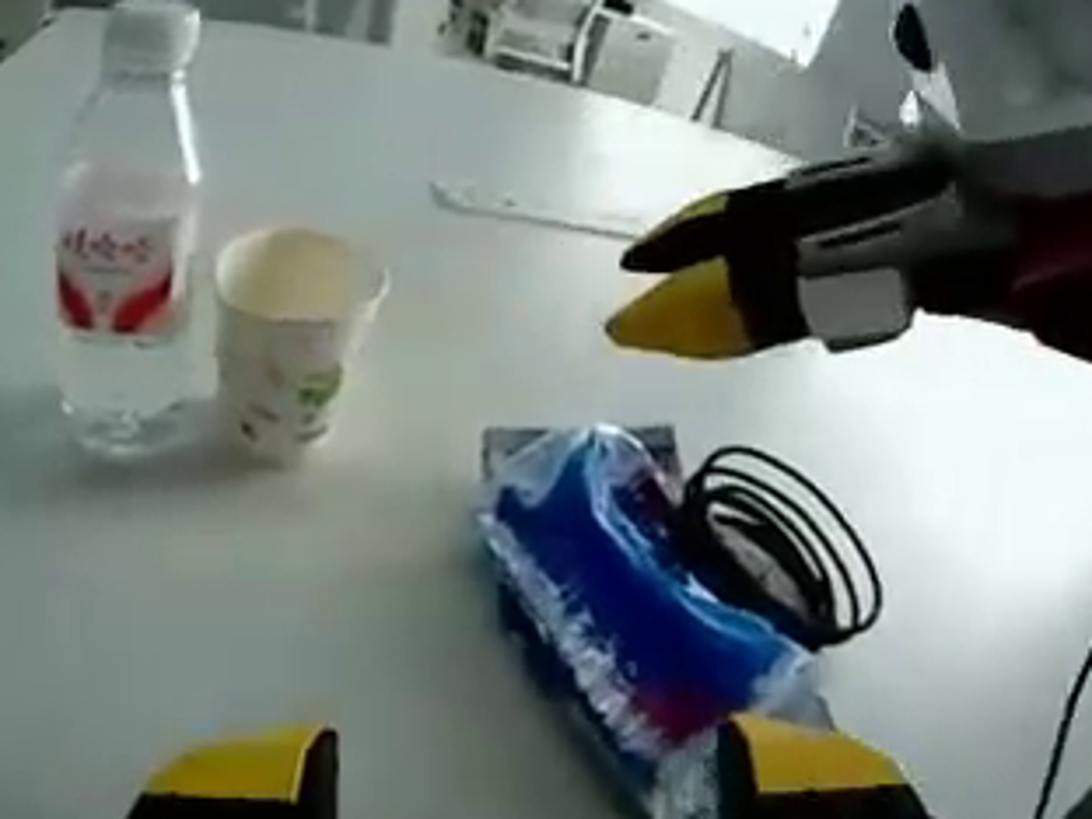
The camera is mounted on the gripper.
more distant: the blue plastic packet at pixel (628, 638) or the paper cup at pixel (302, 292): The paper cup.
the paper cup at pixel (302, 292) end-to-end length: 9.5 cm.
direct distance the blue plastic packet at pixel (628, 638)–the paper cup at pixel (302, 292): 19.2 cm.
